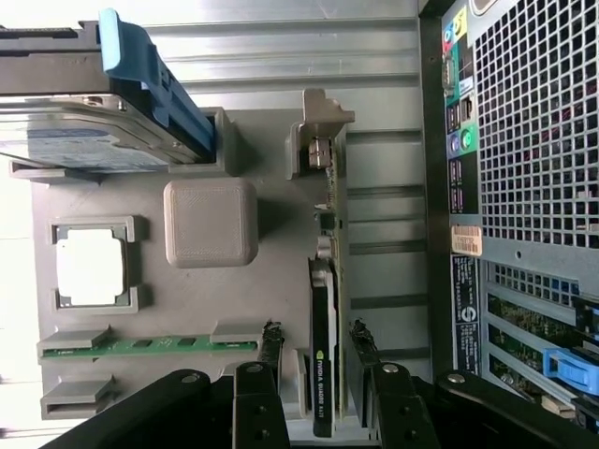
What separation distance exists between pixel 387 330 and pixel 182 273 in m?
0.152

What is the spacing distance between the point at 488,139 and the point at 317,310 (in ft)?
0.430

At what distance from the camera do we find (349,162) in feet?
0.865

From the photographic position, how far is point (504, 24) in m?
0.181

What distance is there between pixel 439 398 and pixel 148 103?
0.413ft

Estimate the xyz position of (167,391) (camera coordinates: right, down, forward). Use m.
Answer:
(-0.033, 0.041, 0.091)

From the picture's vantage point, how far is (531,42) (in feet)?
0.537

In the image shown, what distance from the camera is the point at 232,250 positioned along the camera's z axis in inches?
4.64

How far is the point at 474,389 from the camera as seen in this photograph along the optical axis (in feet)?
0.306

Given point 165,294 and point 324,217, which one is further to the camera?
point 165,294

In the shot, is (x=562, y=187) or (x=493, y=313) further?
(x=493, y=313)

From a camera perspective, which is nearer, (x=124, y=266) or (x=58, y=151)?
(x=58, y=151)

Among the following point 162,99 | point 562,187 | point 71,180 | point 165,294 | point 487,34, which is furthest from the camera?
point 165,294

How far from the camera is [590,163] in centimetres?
13.4

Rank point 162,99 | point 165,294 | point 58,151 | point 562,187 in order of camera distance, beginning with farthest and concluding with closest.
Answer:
point 165,294 → point 58,151 → point 562,187 → point 162,99

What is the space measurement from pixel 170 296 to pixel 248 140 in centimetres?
12.2

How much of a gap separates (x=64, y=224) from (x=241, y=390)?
21.1cm

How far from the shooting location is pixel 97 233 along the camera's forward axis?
23.9 centimetres

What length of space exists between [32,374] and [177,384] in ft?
0.795

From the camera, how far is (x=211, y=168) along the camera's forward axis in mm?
217

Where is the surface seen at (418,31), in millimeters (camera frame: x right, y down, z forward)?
(82, -135, 249)

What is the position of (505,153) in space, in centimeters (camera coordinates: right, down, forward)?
(10.4, -3.8, 18.4)

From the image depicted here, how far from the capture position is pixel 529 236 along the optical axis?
17.2 centimetres
